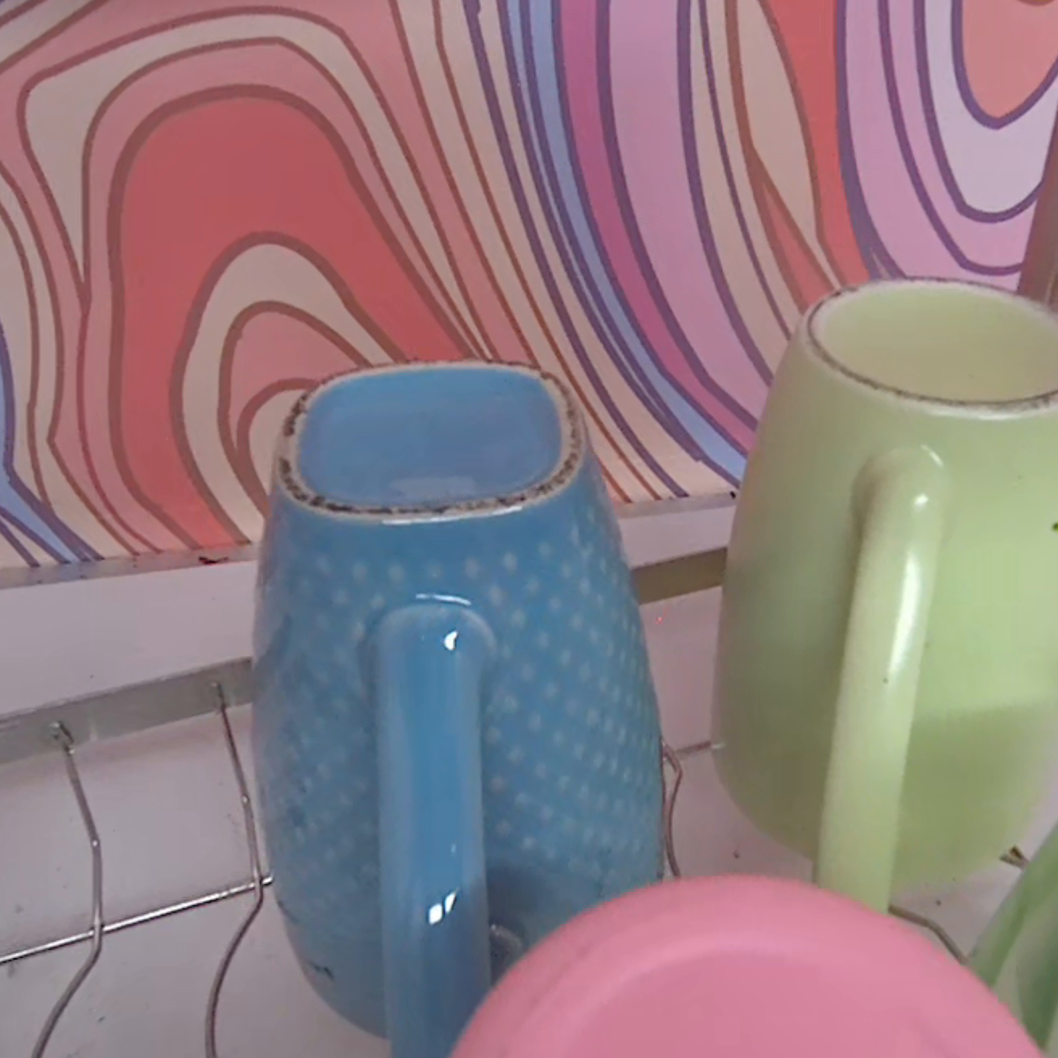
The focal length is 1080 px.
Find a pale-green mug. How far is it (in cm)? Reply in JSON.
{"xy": [918, 541], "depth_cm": 19.0}
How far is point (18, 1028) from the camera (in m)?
0.27
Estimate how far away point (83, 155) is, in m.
0.37
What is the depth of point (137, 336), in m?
0.41
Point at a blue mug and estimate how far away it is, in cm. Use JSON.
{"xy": [455, 683], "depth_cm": 16.1}
